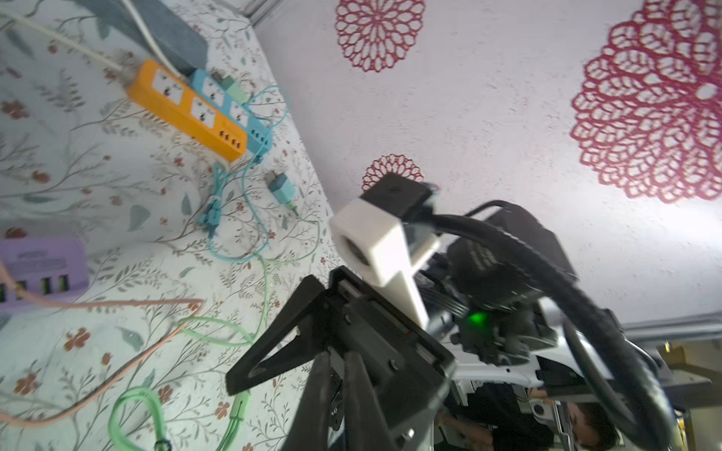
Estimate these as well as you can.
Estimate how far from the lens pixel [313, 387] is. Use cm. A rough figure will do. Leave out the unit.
7
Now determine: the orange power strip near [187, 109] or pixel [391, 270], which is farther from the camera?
orange power strip near [187, 109]
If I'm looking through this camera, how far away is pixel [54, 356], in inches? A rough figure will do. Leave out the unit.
8
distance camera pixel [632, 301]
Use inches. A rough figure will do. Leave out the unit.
23
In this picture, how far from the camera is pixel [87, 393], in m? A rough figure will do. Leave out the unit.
0.22
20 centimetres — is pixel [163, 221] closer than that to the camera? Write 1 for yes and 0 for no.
0
